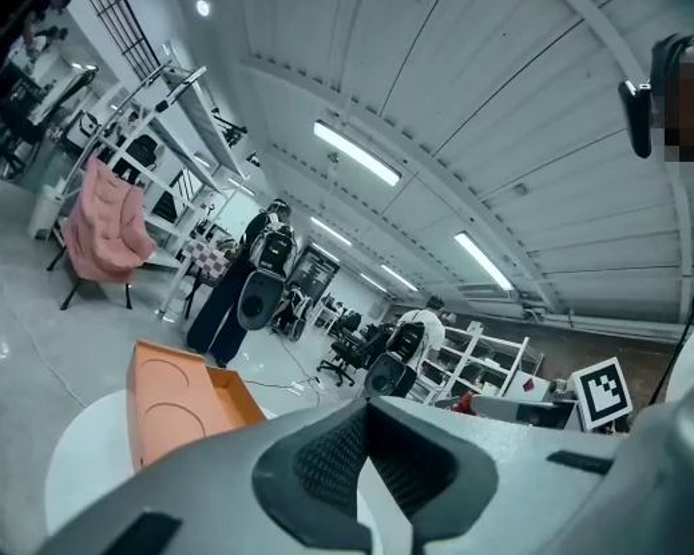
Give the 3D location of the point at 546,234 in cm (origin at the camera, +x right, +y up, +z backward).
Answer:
(235.8, 58.3, -178.6)

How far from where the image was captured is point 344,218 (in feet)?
15.029

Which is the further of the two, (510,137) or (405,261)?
(405,261)

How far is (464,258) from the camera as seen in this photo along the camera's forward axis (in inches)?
134.91

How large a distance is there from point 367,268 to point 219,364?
384.6cm

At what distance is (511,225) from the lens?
2.099 meters

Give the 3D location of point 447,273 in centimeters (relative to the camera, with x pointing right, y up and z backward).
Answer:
(218.9, 11.8, -413.8)

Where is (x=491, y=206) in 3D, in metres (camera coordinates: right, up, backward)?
(1.750, 0.917, -2.108)

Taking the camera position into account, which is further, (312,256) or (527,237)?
(312,256)

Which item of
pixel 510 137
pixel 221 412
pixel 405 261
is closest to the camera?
pixel 221 412

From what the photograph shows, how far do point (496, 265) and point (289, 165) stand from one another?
4.171m

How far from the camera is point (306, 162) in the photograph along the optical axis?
12.572ft

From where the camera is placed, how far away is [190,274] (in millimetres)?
1910

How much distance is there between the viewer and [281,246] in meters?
1.523

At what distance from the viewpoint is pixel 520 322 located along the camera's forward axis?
3.106 meters

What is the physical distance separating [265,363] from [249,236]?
57.41 inches

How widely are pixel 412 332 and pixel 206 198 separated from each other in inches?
145.48

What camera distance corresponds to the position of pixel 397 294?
4867mm

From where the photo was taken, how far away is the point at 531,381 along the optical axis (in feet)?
6.036

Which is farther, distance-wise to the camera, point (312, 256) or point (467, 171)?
point (312, 256)

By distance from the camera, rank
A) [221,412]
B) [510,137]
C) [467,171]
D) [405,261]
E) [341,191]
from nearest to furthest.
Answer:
[221,412] → [510,137] → [467,171] → [341,191] → [405,261]

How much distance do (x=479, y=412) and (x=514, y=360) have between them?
4039mm

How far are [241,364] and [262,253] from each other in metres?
1.191
